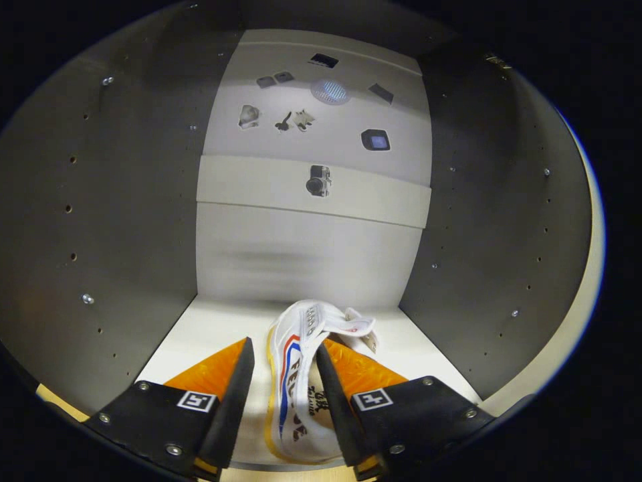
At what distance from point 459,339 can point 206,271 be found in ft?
1.18

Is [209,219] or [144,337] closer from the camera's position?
[144,337]

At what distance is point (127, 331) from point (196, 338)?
97 millimetres

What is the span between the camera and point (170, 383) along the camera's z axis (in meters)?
0.07

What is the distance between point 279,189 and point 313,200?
0.159ft

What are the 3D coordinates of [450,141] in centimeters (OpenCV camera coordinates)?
(20.2, -17.0, 25.5)

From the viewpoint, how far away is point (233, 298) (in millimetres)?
304

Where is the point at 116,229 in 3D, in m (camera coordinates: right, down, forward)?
(-0.139, -0.012, 0.102)

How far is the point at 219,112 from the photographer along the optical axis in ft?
0.77

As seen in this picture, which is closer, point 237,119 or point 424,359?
point 424,359

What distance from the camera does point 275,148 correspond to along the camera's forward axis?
266 millimetres

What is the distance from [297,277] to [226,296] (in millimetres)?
116

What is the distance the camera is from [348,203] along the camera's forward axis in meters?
0.30

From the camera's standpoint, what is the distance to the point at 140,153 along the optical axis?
0.11m

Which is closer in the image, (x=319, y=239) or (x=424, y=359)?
(x=424, y=359)

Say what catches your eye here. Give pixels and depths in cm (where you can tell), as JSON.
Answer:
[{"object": "pale cross rail", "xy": [254, 185], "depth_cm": 27.1}, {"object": "open shoe cabinet", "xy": [120, 234], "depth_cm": 10.8}, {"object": "white shoe", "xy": [294, 394]}, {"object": "back panel", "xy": [308, 261], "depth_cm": 31.0}]

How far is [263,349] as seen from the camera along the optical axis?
0.20m

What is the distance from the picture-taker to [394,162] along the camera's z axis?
0.30 metres
